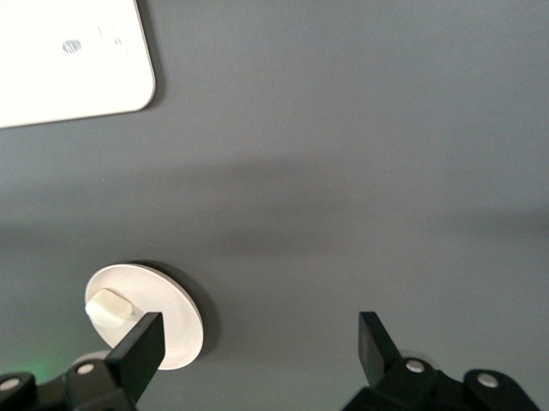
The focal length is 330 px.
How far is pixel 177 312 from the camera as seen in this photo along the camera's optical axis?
0.51 meters

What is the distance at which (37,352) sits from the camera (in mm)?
647

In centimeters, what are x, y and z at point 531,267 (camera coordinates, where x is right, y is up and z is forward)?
(28.4, -6.8, 36.7)

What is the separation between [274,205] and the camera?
0.41 meters

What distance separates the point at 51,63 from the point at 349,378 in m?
0.58

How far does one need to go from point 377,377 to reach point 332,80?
293 millimetres

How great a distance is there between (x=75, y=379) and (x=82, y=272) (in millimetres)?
500

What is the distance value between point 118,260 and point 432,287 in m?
0.44

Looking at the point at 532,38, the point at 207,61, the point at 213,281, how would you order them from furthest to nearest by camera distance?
the point at 213,281 → the point at 207,61 → the point at 532,38

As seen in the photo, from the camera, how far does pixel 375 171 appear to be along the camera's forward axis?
36.5cm

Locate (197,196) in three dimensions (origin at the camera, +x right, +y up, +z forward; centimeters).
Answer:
(-10.2, 1.3, 42.8)

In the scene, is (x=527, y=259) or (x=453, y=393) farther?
(x=527, y=259)

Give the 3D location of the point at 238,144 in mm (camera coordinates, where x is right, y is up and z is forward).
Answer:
(-44, 73, 389)

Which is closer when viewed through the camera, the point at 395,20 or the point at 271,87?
the point at 395,20

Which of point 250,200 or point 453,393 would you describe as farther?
point 250,200

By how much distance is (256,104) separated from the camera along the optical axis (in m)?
0.37

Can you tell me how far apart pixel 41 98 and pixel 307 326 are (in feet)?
1.54

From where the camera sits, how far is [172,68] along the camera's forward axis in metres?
0.37

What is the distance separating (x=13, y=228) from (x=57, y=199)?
0.12 meters

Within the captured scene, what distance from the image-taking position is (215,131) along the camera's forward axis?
0.39 meters

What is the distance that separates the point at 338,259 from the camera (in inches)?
16.46

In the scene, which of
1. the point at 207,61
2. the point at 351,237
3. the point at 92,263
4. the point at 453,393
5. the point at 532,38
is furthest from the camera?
the point at 92,263

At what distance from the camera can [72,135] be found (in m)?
0.44
